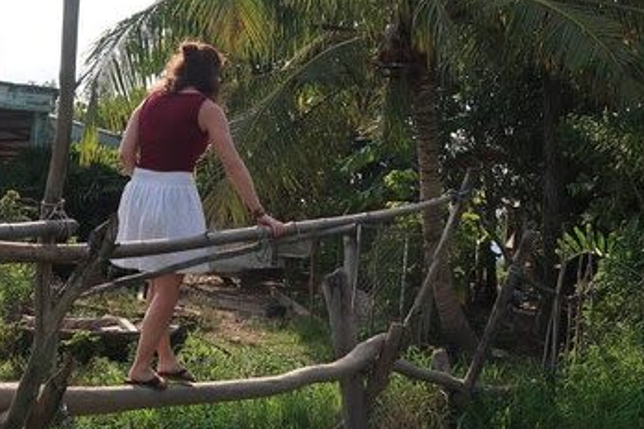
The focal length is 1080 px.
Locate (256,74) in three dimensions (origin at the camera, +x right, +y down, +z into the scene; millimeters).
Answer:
(-688, -1458, 11269)

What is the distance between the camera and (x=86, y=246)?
3216mm

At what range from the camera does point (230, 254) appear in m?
4.20

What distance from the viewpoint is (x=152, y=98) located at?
13.9 feet

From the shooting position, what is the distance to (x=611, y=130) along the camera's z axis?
9287 mm

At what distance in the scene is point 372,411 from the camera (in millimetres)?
6721

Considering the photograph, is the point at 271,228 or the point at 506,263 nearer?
the point at 271,228

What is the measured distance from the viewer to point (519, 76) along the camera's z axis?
11738mm

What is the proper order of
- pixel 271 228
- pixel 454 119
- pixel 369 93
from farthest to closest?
pixel 454 119
pixel 369 93
pixel 271 228

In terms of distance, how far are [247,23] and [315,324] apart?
4.45 m

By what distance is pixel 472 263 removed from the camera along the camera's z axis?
12.3 metres

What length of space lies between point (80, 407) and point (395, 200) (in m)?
8.04

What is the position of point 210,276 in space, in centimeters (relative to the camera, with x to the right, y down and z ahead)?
(-176, 97, 1687)

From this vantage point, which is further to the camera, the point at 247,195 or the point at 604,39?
the point at 604,39

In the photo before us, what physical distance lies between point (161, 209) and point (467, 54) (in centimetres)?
611

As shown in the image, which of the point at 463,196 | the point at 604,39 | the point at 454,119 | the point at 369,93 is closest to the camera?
the point at 463,196

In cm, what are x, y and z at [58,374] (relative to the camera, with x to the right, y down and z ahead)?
(-81, 49, 326)

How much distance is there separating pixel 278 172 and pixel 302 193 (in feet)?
8.65

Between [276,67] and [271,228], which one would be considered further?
[276,67]

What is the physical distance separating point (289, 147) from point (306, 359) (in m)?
1.99

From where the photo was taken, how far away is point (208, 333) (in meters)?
11.4

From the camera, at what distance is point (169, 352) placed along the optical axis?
4.31 m

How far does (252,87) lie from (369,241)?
85.4 inches
